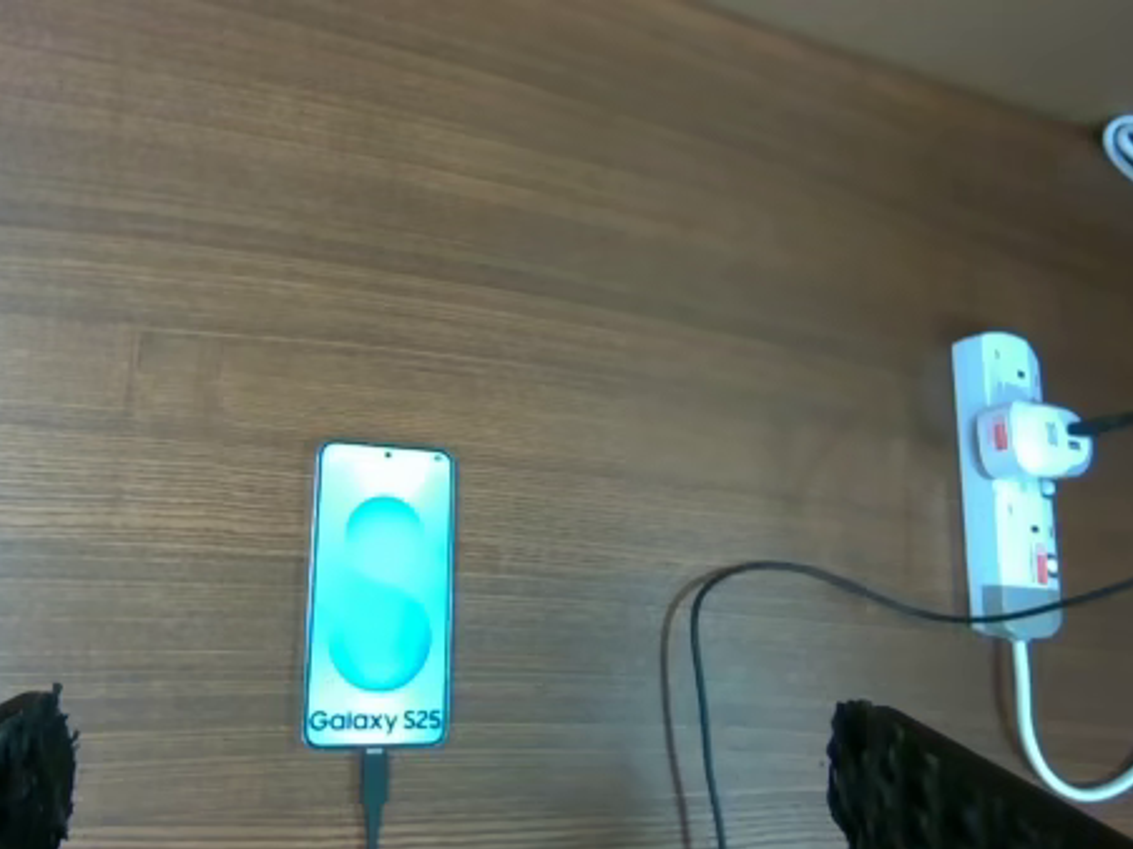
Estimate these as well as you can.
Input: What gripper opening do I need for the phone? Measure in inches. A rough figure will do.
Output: 3
